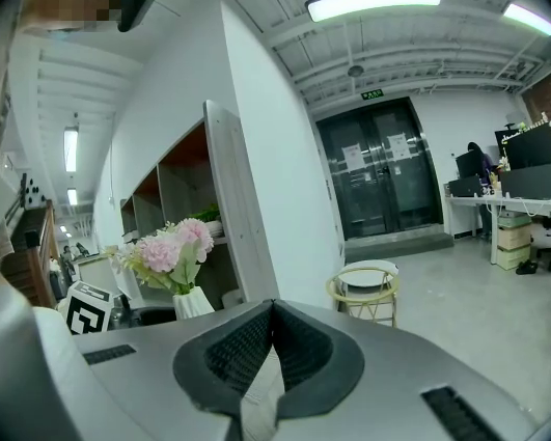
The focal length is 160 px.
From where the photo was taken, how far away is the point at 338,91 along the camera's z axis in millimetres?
2161

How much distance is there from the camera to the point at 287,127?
870 mm

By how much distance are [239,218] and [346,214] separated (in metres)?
2.926

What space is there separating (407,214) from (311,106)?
2603 mm

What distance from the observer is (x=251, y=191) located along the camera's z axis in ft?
1.317

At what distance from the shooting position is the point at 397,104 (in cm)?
209.3

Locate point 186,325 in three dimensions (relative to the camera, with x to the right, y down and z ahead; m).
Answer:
(-0.047, 0.055, 0.066)

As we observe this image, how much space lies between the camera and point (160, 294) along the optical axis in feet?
2.513

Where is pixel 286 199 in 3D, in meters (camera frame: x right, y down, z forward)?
(0.045, -0.083, 0.619)

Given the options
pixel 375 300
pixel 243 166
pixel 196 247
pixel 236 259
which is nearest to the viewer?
pixel 196 247

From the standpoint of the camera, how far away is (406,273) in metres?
1.749

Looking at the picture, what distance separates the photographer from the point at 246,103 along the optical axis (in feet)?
1.564

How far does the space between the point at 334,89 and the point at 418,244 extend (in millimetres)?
3048

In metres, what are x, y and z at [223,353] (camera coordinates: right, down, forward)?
(-0.024, 0.063, 0.058)

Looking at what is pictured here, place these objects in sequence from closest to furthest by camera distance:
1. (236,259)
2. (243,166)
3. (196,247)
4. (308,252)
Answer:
(196,247) → (236,259) → (243,166) → (308,252)

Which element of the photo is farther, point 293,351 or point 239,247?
point 239,247

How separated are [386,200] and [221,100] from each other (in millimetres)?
3048

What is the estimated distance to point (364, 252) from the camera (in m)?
2.684

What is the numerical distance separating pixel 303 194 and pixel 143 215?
812 millimetres

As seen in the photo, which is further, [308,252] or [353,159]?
[353,159]

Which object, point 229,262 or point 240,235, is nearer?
point 240,235

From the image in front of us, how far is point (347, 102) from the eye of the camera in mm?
2240

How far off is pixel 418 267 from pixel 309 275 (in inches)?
88.69
